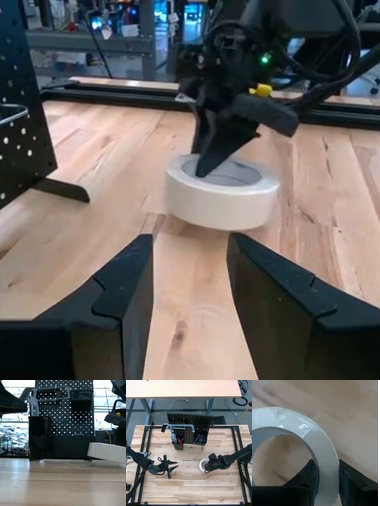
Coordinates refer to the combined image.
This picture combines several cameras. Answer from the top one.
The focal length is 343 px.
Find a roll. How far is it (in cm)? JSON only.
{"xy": [225, 190], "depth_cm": 30.2}
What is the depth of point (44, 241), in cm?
34.3
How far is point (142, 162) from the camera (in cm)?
48.3
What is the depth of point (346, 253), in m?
0.323
